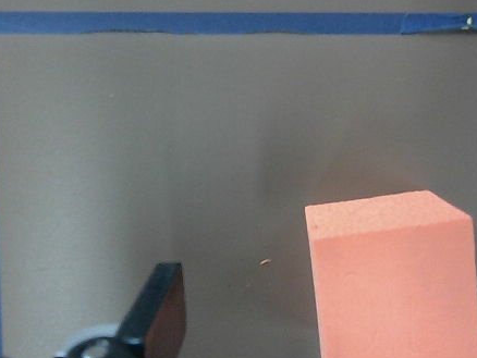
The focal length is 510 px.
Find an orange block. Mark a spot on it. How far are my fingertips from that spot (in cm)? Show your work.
Where the fingertips would meet: pixel (335, 276), depth ≈ 15.9 cm
Orange block: pixel (392, 257), depth ≈ 18.2 cm
Forward = object depth − fingertip depth = 18.2 − 15.9 = 2.3 cm
Right of the fingertips ≈ 2.2 cm
Down from the fingertips ≈ -0.1 cm
Distance = √(forward² + right² + down²) = √(2.3² + 2.2² + (-0.1)²) = 3.2 cm
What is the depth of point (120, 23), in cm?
23.0
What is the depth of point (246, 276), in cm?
24.2
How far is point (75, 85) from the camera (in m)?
0.232
